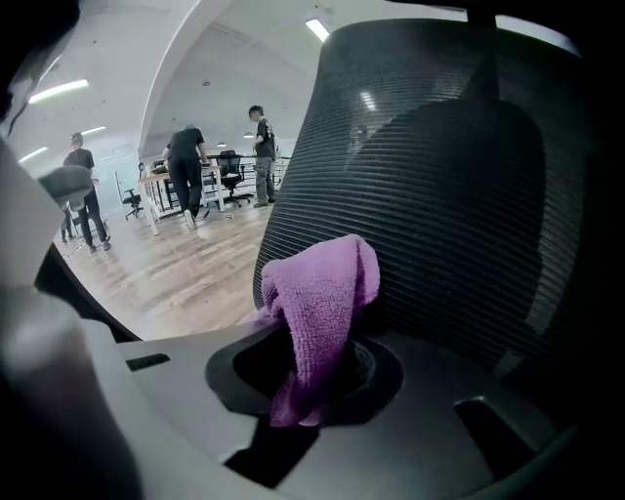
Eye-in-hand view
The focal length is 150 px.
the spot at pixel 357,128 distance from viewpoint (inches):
3.8
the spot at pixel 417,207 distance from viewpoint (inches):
3.0
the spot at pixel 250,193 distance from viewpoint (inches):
135.6
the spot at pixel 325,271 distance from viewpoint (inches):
3.4
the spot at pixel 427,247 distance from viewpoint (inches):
2.9
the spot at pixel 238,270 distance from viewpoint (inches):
43.0
